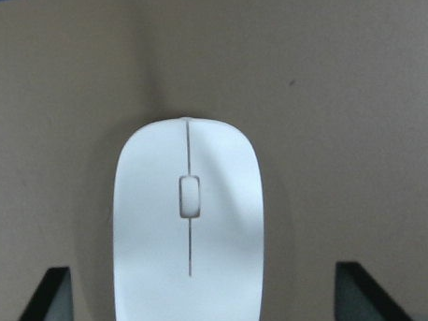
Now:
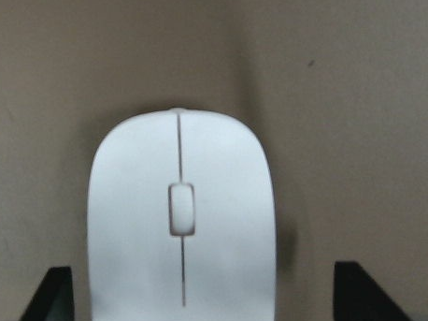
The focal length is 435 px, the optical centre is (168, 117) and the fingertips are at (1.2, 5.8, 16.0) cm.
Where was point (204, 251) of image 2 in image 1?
[207, 230]
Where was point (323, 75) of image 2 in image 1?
[302, 92]
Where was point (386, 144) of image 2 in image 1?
[352, 148]
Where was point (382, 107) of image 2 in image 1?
[349, 118]
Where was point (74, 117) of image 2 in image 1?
[102, 124]
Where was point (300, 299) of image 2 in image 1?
[284, 276]
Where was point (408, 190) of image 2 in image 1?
[371, 186]
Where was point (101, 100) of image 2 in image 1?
[124, 110]
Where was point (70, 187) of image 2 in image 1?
[95, 181]
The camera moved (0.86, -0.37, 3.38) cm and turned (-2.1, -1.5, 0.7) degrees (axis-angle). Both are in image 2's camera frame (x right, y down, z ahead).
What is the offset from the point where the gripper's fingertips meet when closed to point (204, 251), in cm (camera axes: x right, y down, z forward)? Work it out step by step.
Match in image 1: (207, 230)
Lens distortion: small
Without the rotation = (207, 230) rotated by (2.1, 1.5, -0.7) degrees = (219, 213)
Shift in y = 213 - 251 = -38 px
Pixels from centre = 213 - 117 = 96 px
Depth = (focal length * move down - pixels from centre * move ahead) / shift = (435 * (-0.37) - 96 * 3.38) / (-38) = (-160.95 - 324.48) / (-38) = -485.43 / (-38) = 12.8 cm
Right of the camera = (x - centre x) * depth / focal length = (204 - 168) * 12.8 / 435 = 1.1 cm
Down from the camera = (y - centre y) * depth / focal length = (251 - 117) * 12.8 / 435 = 3.9 cm
From the fingertips = (right, down, depth) - fingertips = (1.1, 3.9, 12.8) - (1.2, 5.8, 16.0) = (-0.1, -1.9, -3.2) cm
Between the fingers? no
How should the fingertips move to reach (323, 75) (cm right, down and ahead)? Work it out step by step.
Match in image 1: (302, 92)
Lens distortion: small
Without the rotation = (302, 92) rotated by (2.1, 1.5, -0.7) degrees = (315, 74)
Shift in x = 315 - 323 = -8 px, too small to triangulate
Estimated depth ≈ 14.1 cm
Right of the camera = (x - centre x) * depth / focal length = (323 - 168) * 14.1 / 435 = 5.0 cm
Down from the camera = (y - centre y) * depth / focal length = (75 - 117) * 14.1 / 435 = -1.4 cm
From the fingertips = (right, down, depth) - fingertips = (5.0, -1.4, 14.1) - (1.2, 5.8, 16.0) = (3.8, -7.2, -1.9) cm
Between the fingers? no
